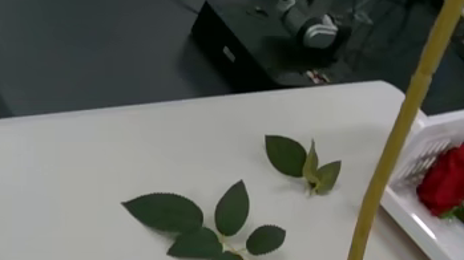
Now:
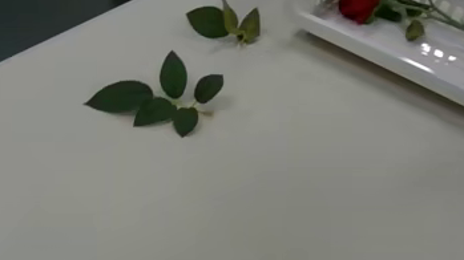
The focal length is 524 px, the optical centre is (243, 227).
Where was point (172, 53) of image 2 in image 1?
[240, 183]
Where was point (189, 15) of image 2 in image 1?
[268, 138]
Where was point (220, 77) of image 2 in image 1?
[282, 232]
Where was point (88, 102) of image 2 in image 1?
[127, 204]
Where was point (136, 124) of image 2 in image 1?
[171, 251]
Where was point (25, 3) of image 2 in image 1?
[99, 26]
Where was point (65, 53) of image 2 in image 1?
[125, 132]
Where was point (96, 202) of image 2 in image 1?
out of view
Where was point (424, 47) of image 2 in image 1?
out of view
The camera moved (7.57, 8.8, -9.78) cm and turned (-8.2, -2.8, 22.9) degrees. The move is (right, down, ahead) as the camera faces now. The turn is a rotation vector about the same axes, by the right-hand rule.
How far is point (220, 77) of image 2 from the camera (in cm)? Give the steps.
In image 1: (282, 232)
Lens distortion: small
Without the rotation = (282, 232) rotated by (8.2, 2.8, -22.9) degrees = (292, 137)
Parallax in x = 292 - 220 = 72 px
Pixels from centre = 292 - 243 = 49 px
Depth = (focal length * move right - pixels from centre * move ahead) / parallax = (524 * 7.57 - 49 * (-9.78)) / 72 = (3966.68 - (-479.22)) / 72 = 4445.9 / 72 = 61.7 cm
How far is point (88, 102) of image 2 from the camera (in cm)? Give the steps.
In image 1: (127, 204)
Lens distortion: small
Without the rotation = (127, 204) rotated by (8.2, 2.8, -22.9) degrees = (137, 173)
Parallax in y = 173 - 102 = 71 px
Pixels from centre = 173 - 227 = -54 px
Depth = (focal length * move down - pixels from centre * move ahead) / parallax = (524 * 8.8 - (-54) * (-9.78)) / 71 = (4611.2 - 528.12) / 71 = 4083.08 / 71 = 57.5 cm
